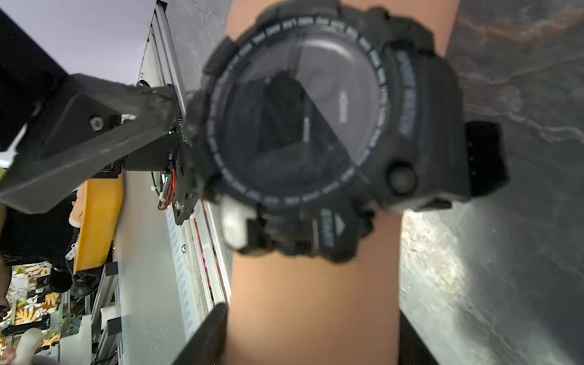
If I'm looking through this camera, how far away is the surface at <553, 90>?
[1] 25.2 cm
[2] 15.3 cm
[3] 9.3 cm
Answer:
3
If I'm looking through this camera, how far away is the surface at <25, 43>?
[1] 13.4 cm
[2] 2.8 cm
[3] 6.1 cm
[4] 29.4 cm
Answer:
1
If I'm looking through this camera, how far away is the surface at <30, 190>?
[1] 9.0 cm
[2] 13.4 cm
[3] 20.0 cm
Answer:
2
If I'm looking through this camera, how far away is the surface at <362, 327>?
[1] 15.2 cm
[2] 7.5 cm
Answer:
2
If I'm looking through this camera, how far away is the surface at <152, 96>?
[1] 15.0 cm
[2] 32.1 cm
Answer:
1
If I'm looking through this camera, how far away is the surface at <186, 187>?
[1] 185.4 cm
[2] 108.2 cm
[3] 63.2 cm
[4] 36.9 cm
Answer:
4
